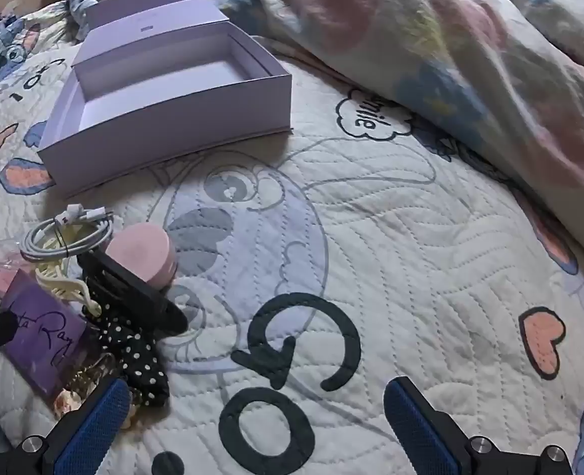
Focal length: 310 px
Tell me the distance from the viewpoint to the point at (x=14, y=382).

4.8 inches

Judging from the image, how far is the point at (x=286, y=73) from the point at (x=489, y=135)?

8.6 inches

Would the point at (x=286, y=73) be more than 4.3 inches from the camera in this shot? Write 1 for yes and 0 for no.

1

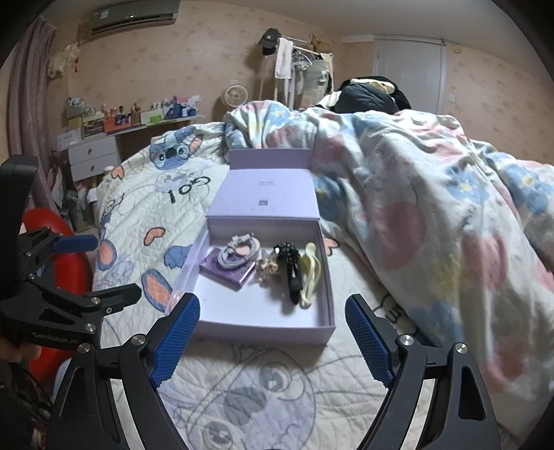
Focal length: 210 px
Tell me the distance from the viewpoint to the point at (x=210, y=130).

32.1 inches

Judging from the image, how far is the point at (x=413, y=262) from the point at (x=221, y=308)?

12.1 inches

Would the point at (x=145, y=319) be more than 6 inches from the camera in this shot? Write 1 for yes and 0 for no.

1

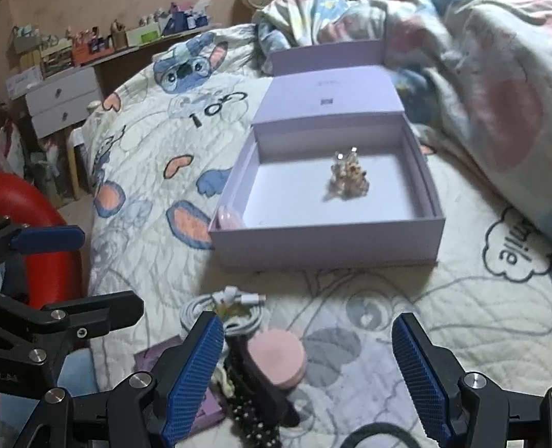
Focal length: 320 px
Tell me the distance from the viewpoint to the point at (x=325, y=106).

17.4 inches

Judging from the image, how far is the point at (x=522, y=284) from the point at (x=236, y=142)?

18.5 inches

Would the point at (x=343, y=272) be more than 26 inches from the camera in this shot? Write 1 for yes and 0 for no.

0

